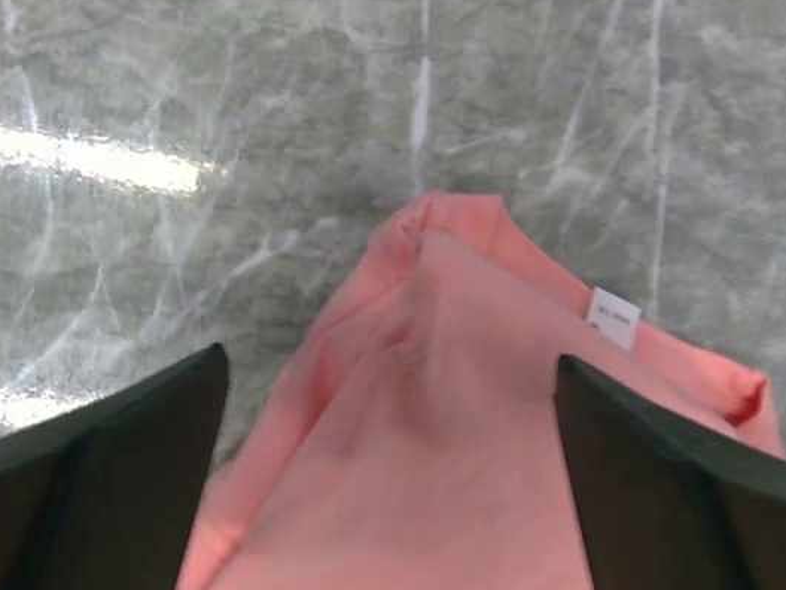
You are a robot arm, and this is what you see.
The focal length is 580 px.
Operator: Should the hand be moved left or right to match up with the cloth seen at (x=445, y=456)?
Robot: right
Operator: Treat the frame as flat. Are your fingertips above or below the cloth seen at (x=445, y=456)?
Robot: above
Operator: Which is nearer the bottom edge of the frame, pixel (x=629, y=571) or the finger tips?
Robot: pixel (x=629, y=571)
